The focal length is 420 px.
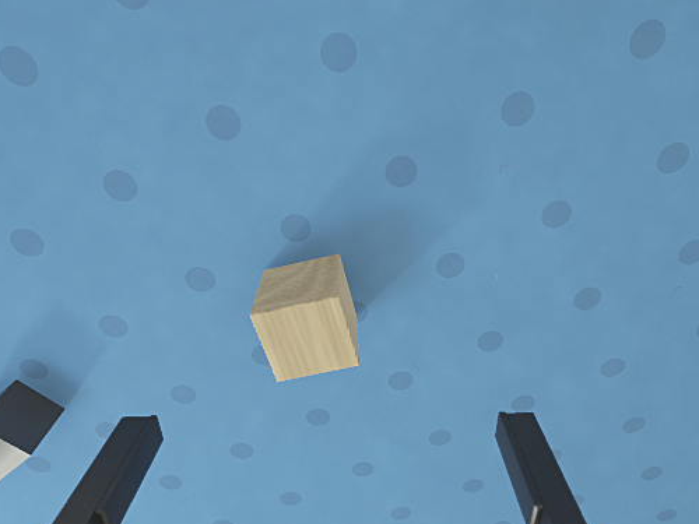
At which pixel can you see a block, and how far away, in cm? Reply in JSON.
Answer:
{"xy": [306, 319], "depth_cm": 18.9}

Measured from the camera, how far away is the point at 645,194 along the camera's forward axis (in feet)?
0.674

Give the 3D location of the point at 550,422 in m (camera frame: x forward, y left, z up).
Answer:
(0.281, -0.133, -0.106)

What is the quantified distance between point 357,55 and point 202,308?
15.1 centimetres

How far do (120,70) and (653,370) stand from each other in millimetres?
331

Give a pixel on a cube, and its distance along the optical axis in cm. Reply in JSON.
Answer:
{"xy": [4, 432], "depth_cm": 23.5}

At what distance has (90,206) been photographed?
204 mm

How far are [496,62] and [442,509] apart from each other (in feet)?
1.007

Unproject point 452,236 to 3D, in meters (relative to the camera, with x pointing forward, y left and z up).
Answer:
(0.215, -0.053, 0.013)

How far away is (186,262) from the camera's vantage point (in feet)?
0.719

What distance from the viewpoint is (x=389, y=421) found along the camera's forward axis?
0.277 metres

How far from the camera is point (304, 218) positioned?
0.209m

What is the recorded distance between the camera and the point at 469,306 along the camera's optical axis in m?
0.236

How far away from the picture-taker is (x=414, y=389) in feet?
0.868

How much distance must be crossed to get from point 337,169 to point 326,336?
0.077 meters

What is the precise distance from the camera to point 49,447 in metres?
0.281
